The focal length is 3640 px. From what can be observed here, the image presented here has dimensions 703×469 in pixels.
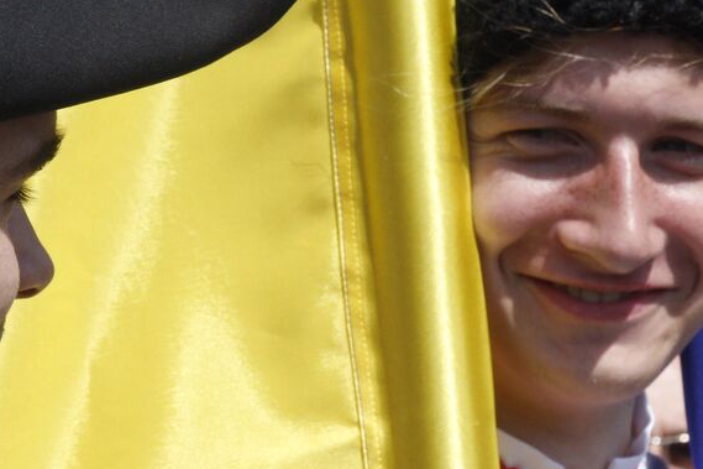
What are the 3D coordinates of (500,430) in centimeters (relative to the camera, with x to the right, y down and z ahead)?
(18, 23, 434)

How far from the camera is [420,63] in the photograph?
13.1ft

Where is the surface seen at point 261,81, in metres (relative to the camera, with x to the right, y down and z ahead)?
(-0.11, -0.18, 4.27)

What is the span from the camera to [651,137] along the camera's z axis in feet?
13.6

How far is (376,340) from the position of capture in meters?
4.01

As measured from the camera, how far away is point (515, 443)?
4277mm

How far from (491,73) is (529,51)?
0.05 m

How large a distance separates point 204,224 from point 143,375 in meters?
0.20

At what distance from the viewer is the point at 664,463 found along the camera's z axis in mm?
5194

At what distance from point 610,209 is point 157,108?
592mm

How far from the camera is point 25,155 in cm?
302

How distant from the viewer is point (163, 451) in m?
4.10

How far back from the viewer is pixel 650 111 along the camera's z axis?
4091 mm

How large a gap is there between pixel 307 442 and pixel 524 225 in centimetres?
35

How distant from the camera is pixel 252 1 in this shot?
2.94m

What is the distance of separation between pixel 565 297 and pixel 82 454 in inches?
22.7

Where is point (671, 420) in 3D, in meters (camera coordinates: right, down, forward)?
(0.53, 0.31, 6.11)

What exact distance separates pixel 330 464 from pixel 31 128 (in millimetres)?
1063
